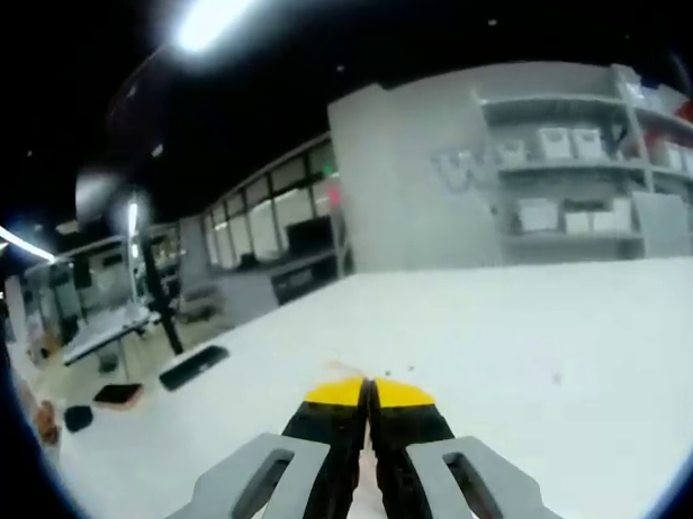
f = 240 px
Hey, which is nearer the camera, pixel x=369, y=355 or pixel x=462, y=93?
pixel x=369, y=355
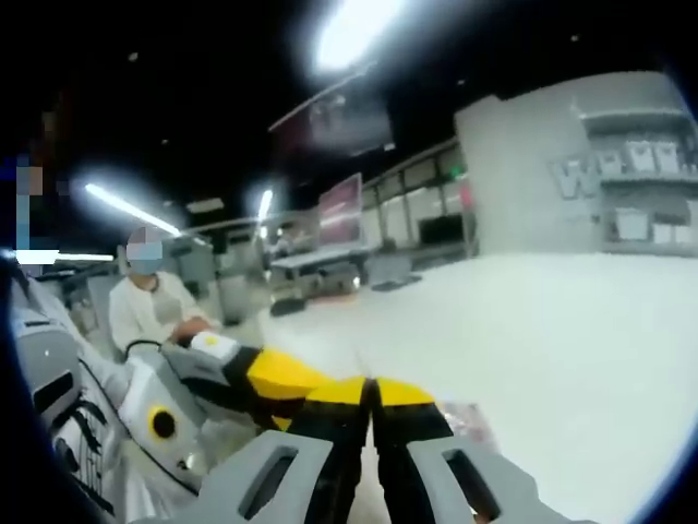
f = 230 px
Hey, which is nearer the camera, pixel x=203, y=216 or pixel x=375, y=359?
pixel x=375, y=359
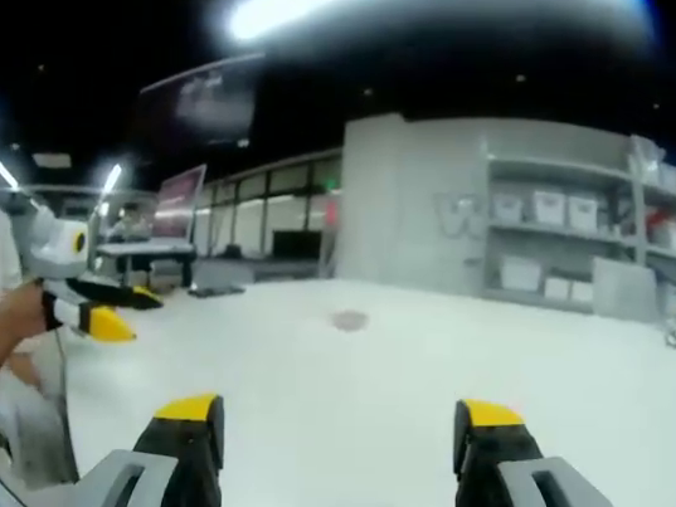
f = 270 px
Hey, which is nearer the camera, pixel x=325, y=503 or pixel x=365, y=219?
pixel x=325, y=503
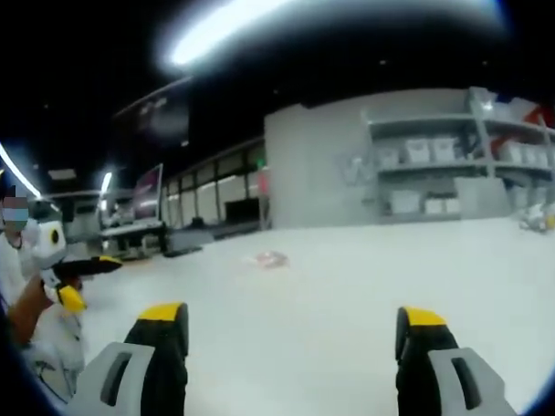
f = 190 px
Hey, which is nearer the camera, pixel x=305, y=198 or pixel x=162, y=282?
pixel x=162, y=282
